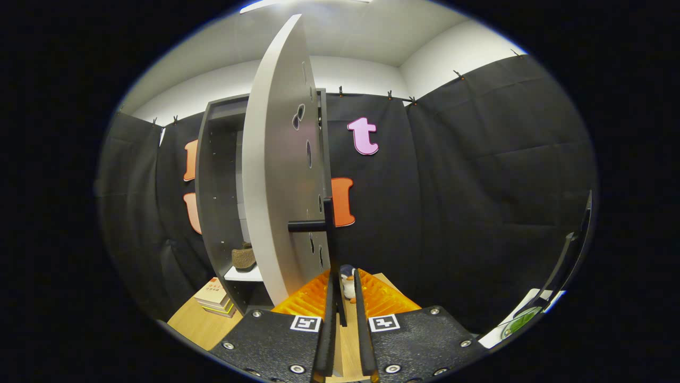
From where this photo was taken, how far away is the shoe cabinet at <215, 202>, in inches? Tell me briefly.
=> I'd estimate 16.8 inches.
Distance of the surface at <264, 303> from the lens, in inches? Tell me briefly.
=> 18.7 inches or so.
